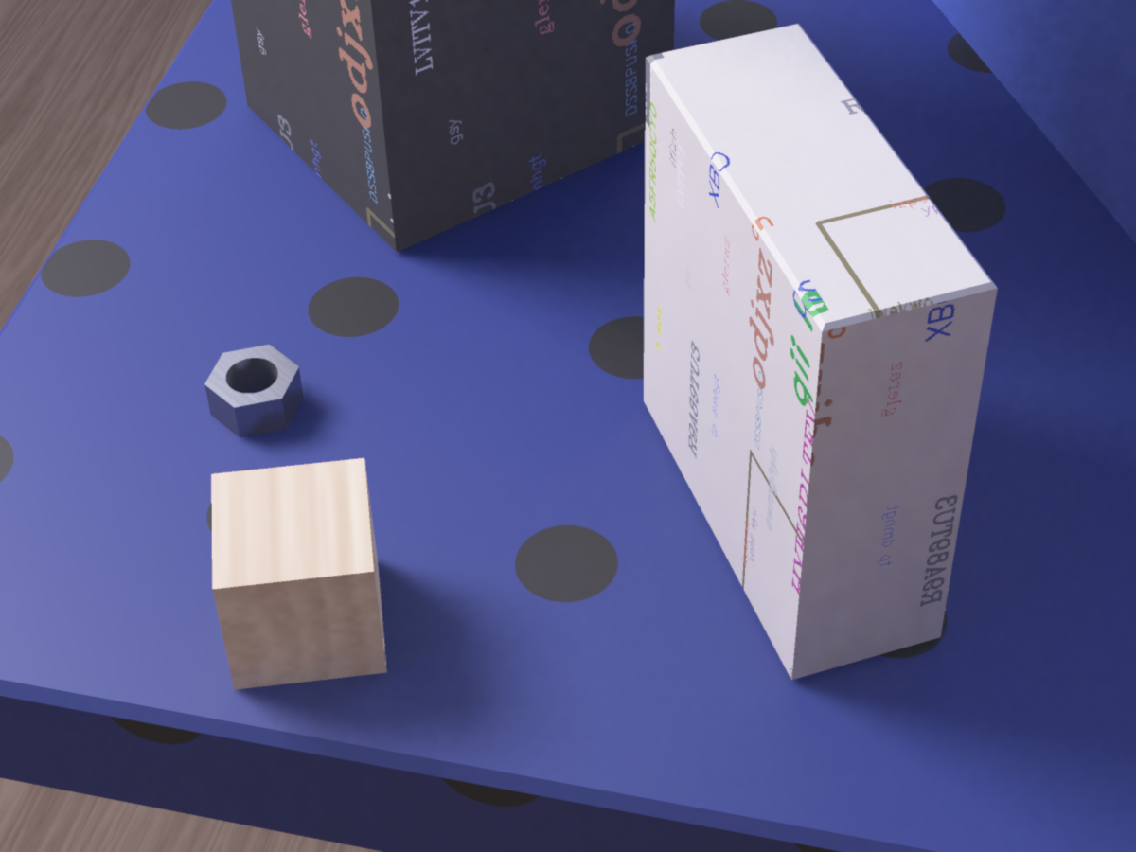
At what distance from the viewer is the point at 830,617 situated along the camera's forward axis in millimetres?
351

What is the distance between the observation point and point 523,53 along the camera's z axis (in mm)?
432

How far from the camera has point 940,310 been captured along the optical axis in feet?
1.011

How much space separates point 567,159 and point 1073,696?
17.0 cm

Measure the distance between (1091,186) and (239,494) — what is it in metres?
0.206

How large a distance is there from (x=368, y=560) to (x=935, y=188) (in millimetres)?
175

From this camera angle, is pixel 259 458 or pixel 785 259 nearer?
pixel 785 259

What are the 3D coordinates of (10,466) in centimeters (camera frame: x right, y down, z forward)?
(-10.7, 0.8, 40.1)

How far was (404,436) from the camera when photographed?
1.328 ft

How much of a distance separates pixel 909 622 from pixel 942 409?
51 millimetres

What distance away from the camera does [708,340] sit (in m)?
0.358

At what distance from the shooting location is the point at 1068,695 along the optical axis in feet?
1.170

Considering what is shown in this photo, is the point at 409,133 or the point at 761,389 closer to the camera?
the point at 761,389

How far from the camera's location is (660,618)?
0.371 metres

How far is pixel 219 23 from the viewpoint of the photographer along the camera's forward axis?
508mm

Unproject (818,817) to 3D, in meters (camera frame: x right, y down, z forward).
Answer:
(0.041, 0.064, 0.340)

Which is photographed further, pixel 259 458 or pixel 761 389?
pixel 259 458
